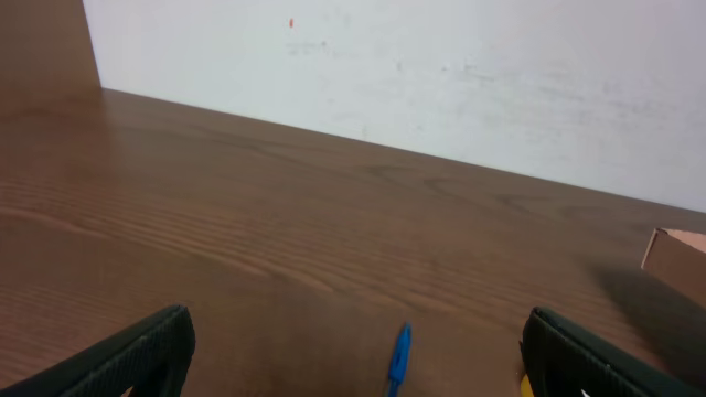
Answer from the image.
Measured against the claw, the blue pen at [398, 358] lies right.
To be level with the blue pen at [398, 358], the gripper must still advance 120 mm.
The up/down offset of the blue pen at [398, 358] from the tool axis, in the tool frame, is 157 mm down.
